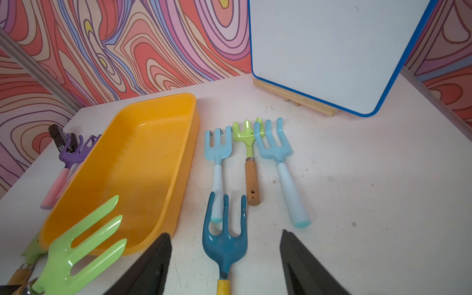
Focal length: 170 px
Where's the whiteboard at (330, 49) relative to you, gripper frame, all three ways?
A) 172 mm left, 101 mm down, 261 mm forward
B) 172 mm left, 101 mm up, 261 mm forward
C) 172 mm right, 101 mm down, 261 mm forward
D) 172 mm right, 101 mm up, 261 mm forward
Answer:
D
Would the gripper still be short of the wooden stand at (289, 95) after advancing 800 mm in the direction it points?
A) No
B) Yes
Answer:
A
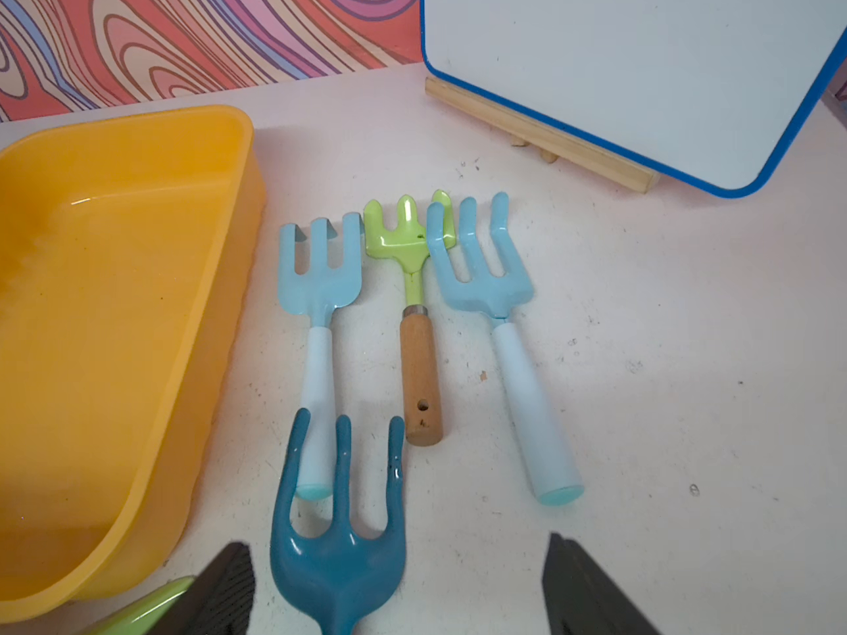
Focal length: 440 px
Where's the wooden stand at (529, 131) relative to you, gripper frame, all three ways?
A) 97 mm left, 51 mm up, 321 mm forward
B) 97 mm right, 51 mm up, 321 mm forward
C) 97 mm left, 51 mm down, 321 mm forward
D) 97 mm right, 51 mm down, 321 mm forward
Answer:
B
Would the gripper still be short of the whiteboard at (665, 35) after advancing 190 mm in the direction it points?
A) No
B) Yes
Answer:
B
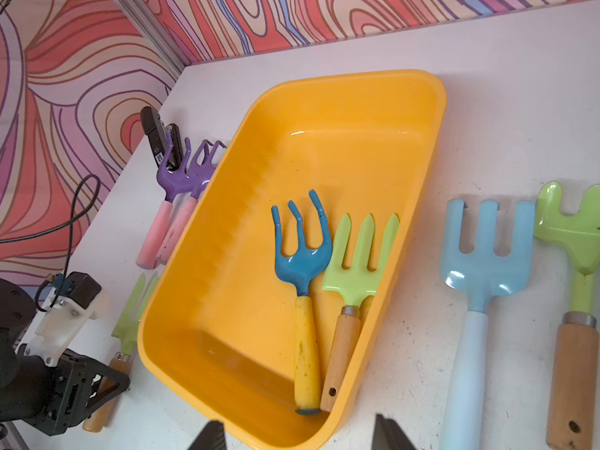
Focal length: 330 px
Would the gripper still be short of the blue hand rake at (479, 272) after advancing 70 mm in the direction it points?
A) No
B) Yes
Answer:
B
